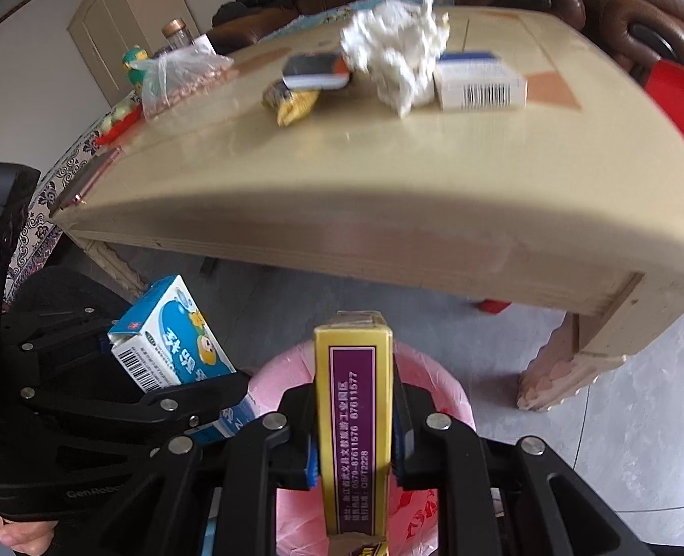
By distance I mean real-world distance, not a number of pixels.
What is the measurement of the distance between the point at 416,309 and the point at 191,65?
2.347ft

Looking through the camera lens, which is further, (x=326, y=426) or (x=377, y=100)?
(x=377, y=100)

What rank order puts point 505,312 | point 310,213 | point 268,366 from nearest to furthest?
point 310,213
point 268,366
point 505,312

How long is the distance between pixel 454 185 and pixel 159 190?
252mm

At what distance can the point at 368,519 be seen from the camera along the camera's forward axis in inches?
2.84

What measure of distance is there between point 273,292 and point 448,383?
0.574 m

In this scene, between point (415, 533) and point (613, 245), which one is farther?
point (415, 533)

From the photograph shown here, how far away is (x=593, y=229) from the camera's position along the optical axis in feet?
0.358

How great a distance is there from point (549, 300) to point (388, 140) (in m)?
0.156

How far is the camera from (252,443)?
0.220 ft

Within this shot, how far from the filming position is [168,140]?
345 millimetres

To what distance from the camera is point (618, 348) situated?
188 mm

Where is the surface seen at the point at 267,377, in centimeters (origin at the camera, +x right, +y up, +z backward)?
(-8.5, -11.2, -32.9)

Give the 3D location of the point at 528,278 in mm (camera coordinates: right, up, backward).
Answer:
(114, 0, -165)

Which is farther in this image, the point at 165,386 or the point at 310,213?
the point at 310,213

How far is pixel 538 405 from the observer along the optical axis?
39.4 cm

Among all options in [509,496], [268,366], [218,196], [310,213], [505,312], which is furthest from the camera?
[505,312]

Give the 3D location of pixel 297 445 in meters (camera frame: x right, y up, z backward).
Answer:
(-0.012, -0.044, -0.071)

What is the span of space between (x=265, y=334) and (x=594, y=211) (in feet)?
2.242

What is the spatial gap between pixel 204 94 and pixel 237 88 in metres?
0.141

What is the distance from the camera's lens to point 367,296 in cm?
67.9

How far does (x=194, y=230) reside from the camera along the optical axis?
0.252 m

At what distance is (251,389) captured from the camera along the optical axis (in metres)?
0.321
